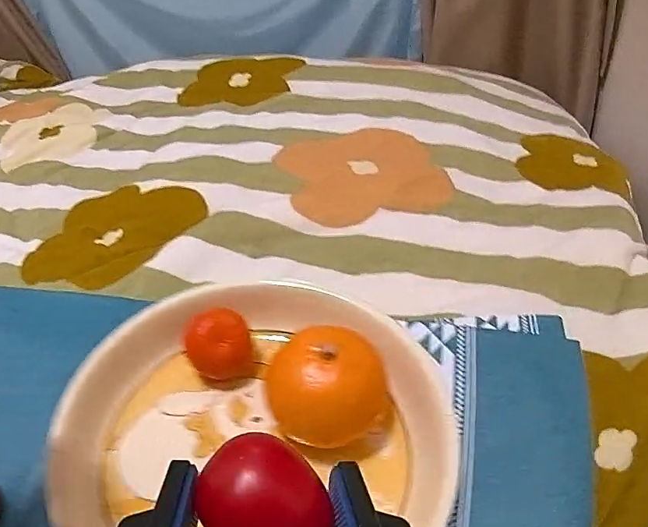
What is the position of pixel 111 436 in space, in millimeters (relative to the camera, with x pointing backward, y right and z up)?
(-227, -115, -91)

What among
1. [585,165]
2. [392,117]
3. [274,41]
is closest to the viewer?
[585,165]

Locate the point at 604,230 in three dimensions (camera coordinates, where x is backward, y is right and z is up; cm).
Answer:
(-61.4, 41.1, 6.7)

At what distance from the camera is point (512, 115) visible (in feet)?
3.04

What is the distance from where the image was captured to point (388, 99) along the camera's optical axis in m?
0.93

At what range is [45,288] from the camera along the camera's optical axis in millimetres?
594

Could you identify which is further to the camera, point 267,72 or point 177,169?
point 267,72

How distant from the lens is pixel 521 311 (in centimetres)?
53.5

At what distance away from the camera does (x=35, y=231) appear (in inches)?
27.86

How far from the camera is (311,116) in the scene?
0.90 meters

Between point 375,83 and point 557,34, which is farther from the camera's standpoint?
point 557,34

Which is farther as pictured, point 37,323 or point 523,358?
point 37,323

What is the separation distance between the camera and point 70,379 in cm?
26.7

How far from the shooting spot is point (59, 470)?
7.36 inches

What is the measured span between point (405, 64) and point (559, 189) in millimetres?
523

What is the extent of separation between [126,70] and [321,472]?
123.0 cm

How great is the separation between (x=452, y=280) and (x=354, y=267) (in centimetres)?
12.6

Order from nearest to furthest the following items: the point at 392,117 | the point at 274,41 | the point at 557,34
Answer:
1. the point at 392,117
2. the point at 557,34
3. the point at 274,41

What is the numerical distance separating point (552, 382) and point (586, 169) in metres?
0.65

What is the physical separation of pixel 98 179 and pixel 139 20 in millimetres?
865

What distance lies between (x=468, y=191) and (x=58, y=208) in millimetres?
687

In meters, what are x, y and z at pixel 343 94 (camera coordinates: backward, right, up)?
(-0.952, 0.047, 0.352)

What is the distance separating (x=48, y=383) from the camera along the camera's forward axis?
0.26 metres
